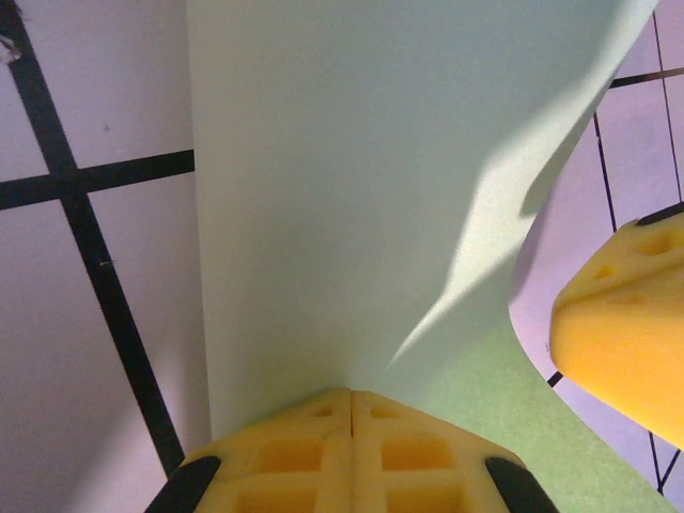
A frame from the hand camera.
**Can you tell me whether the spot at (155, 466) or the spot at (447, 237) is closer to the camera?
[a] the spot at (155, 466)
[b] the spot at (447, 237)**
a

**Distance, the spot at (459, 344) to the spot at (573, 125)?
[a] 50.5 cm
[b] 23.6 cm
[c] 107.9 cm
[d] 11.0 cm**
d

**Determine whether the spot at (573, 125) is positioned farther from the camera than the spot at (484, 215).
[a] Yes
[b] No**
a

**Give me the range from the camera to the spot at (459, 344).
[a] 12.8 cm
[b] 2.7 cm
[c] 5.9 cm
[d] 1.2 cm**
a

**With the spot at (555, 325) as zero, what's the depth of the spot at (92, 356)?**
-2.1 cm

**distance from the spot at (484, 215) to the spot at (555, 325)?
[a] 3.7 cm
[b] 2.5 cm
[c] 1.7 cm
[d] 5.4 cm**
d

